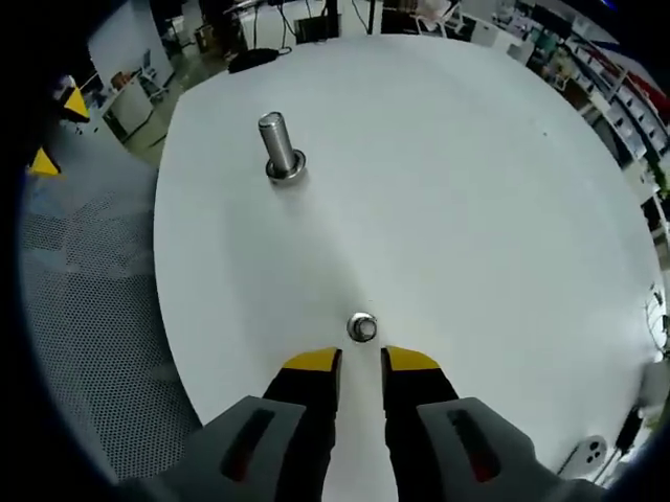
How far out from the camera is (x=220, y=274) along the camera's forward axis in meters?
0.160

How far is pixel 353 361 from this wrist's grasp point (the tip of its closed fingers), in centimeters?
2.7

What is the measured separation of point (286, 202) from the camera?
0.599 ft

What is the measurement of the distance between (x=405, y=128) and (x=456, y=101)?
13.3 cm

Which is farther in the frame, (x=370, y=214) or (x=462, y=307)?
(x=370, y=214)

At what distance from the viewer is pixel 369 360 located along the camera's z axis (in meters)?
0.141

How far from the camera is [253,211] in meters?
0.180

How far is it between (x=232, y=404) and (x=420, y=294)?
0.563 ft

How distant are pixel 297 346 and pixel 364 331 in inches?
1.92

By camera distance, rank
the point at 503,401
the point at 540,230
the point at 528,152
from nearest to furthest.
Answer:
the point at 503,401 < the point at 540,230 < the point at 528,152

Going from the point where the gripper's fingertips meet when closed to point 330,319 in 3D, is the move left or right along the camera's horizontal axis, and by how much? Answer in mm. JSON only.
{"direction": "left", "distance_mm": 26}

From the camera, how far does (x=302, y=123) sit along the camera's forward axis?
22.0cm

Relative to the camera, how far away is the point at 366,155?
201 mm

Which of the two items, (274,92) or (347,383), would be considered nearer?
(347,383)

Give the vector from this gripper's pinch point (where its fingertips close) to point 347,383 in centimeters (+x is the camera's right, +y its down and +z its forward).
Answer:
(-1.4, 3.7, 0.7)

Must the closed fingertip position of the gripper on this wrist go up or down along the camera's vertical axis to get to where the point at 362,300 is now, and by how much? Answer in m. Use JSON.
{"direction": "up", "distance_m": 0.020}

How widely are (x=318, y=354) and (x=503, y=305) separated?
15.5cm

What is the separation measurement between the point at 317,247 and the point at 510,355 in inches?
7.39

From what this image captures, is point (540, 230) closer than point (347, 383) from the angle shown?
No

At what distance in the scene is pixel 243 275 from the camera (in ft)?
0.526

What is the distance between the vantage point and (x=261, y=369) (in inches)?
5.35

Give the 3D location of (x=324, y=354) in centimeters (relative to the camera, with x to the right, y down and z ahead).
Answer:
(-1.3, 4.8, 9.6)

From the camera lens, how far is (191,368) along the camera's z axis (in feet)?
0.429

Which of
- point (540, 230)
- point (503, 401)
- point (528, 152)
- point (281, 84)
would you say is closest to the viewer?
point (503, 401)

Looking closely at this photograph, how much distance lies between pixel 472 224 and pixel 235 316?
0.702 ft

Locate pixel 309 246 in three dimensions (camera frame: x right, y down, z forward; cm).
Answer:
(-3.2, -0.4, 16.9)

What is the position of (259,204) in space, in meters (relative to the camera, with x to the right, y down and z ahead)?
(-0.082, -0.041, 0.182)
